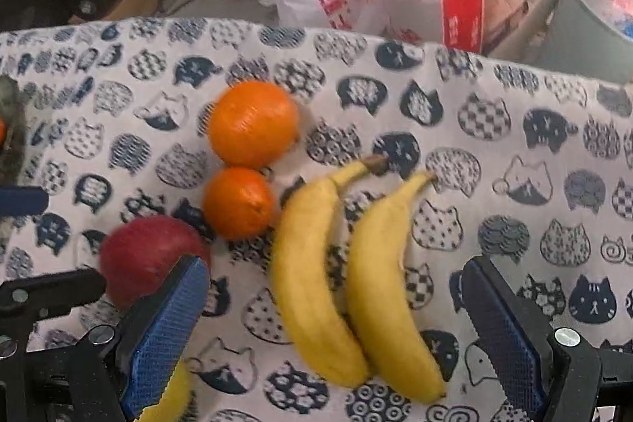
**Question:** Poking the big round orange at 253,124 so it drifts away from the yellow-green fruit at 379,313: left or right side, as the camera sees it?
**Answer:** right

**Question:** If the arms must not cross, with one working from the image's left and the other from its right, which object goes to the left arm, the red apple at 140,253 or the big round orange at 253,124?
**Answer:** the red apple

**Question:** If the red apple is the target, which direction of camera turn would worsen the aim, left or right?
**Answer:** right

